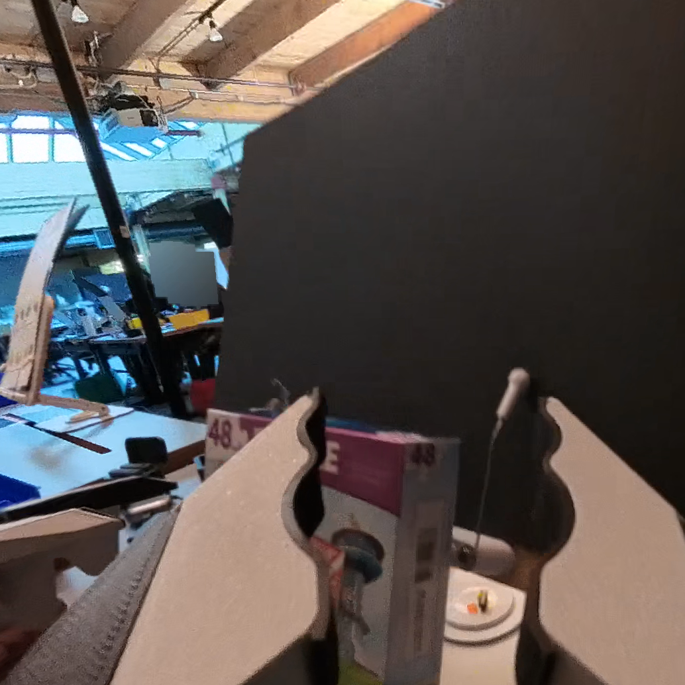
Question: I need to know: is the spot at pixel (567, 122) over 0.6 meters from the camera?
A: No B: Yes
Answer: A: No

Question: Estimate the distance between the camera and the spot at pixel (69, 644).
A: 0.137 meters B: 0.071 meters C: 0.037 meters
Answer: B: 0.071 meters

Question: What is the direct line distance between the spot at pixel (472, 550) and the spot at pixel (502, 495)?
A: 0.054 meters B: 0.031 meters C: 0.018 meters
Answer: B: 0.031 meters

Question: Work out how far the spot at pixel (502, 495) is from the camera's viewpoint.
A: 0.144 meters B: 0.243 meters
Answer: B: 0.243 meters

